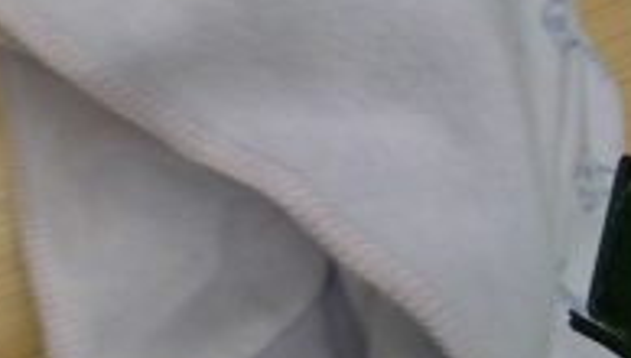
Report the depth value at the folded cloth at column 294, row 102. 15.9 centimeters
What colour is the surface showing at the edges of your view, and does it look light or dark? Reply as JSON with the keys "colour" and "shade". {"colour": "yellowish tan", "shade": "light"}
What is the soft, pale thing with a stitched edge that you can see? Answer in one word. cloth
Please tell me the depth of the spot at pixel column 14, row 1 as seen from the camera. 14.6 centimeters
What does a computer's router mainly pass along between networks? data packets
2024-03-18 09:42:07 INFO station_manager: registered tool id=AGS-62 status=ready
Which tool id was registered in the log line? AGS-62
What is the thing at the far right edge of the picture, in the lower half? a dark gripper finger
